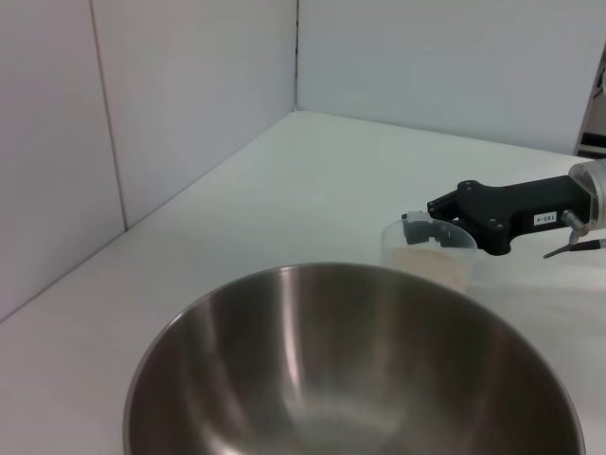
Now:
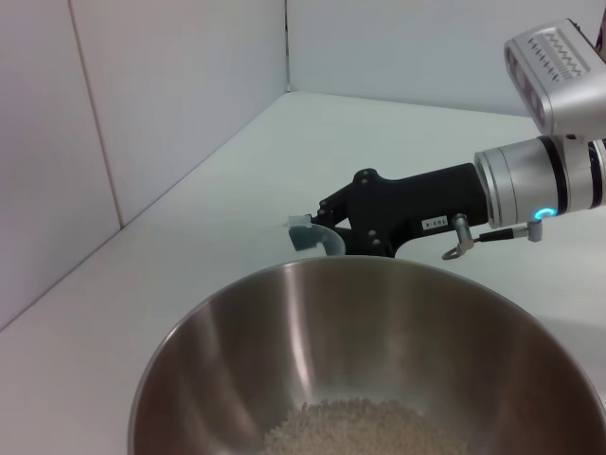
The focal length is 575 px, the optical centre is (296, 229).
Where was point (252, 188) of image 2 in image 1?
[255, 199]
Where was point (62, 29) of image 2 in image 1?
[86, 38]
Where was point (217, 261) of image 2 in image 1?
[217, 265]
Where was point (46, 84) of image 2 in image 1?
[68, 88]
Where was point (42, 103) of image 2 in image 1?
[63, 105]
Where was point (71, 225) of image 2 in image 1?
[81, 222]
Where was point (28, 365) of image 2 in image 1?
[32, 352]
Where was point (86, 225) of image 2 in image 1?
[95, 223]
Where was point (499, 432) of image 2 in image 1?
[475, 437]
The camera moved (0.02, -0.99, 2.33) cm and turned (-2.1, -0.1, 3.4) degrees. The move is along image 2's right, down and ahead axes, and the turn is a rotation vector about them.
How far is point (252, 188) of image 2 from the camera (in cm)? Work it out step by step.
Same point in image 1: (255, 199)
Lens distortion: small
With the camera's turn undone = (255, 199) rotated by (2.1, 0.1, -3.4) degrees = (254, 180)
Shift in y = 180 - 188 = -8 px, too small to triangulate
Depth by eye ≈ 62.4 cm
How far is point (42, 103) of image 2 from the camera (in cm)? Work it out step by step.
Same point in image 1: (63, 105)
Lens distortion: small
With the camera's turn undone = (63, 105) rotated by (2.1, 0.1, -3.4) degrees = (55, 97)
Shift in x = 55 - 42 = 13 px
Pixels from centre = 55 - 296 = -241 px
Depth = (focal length × move right - pixels from centre × move ahead) / shift = (575 × 0.02 - (-241) × 2.33) / 13 = (11.5 - (-561.53)) / 13 = 573.03 / 13 = 44.1 cm
